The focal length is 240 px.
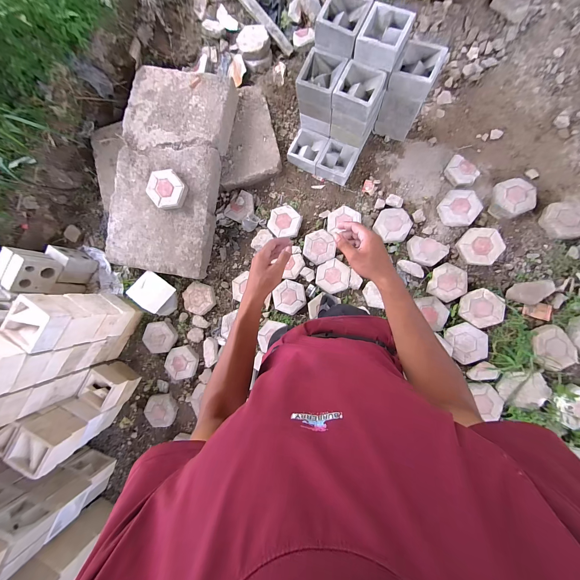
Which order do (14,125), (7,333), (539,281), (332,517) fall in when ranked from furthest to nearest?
(14,125) > (539,281) > (7,333) > (332,517)

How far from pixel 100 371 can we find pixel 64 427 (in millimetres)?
305

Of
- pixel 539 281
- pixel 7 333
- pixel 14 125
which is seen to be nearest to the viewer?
pixel 7 333

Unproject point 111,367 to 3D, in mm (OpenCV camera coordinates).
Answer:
(-1131, 492, 1545)

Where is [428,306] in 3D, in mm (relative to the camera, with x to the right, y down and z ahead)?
(785, 95, 1377)

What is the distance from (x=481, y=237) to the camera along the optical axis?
1.33 m

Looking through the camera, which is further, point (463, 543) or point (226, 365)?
point (226, 365)

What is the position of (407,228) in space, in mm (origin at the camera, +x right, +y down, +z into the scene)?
(697, -368, 1449)

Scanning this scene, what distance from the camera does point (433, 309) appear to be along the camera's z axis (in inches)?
53.85

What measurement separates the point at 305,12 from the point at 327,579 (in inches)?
96.26

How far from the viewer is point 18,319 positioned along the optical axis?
1.10m

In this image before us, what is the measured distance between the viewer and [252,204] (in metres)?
1.63

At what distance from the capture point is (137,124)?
4.709 feet

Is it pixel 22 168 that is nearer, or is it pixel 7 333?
pixel 7 333

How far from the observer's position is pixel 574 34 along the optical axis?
1.37m

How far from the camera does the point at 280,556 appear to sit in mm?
140

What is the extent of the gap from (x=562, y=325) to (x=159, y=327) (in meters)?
2.25

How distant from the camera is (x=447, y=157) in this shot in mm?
1475

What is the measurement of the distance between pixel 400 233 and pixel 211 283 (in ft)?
3.99

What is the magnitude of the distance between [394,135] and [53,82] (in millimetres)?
2084

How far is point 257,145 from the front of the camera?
1.56 m

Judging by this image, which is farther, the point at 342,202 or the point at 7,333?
the point at 342,202

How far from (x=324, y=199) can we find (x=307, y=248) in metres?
0.35
